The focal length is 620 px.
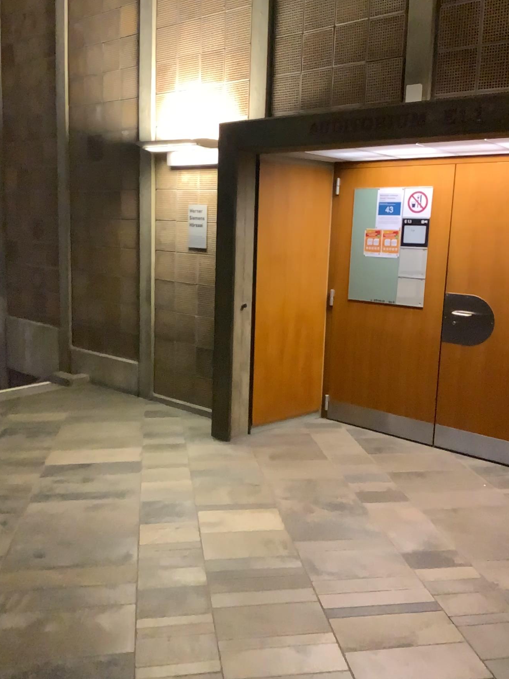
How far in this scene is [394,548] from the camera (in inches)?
122

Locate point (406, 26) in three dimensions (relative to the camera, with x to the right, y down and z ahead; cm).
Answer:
(91, -187, 364)

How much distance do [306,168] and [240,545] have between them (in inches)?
111

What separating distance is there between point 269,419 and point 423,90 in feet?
8.55

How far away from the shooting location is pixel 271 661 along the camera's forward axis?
7.51ft

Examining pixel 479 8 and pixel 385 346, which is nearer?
pixel 479 8

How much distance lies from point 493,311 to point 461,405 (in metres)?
0.71

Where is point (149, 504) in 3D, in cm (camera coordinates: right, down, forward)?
(-58, 91, 346)

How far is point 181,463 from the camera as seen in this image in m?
4.08

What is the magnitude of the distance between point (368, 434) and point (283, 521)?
167 cm

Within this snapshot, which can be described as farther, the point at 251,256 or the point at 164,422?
the point at 164,422

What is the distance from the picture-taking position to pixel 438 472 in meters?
4.09

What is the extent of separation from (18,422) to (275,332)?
80.5 inches

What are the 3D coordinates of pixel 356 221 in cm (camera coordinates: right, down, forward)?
(79, -92, 479)

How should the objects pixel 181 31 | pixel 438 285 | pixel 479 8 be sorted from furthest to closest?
pixel 181 31 > pixel 438 285 > pixel 479 8

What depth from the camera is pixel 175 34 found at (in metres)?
4.82

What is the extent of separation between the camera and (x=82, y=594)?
8.59 ft

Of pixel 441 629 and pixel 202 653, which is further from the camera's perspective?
pixel 441 629

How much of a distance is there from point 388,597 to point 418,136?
7.74 feet

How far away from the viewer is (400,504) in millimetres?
3600

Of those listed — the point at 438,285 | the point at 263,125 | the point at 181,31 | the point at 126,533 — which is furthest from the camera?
the point at 181,31

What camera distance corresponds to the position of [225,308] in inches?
173

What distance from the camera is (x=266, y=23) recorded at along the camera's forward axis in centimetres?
432
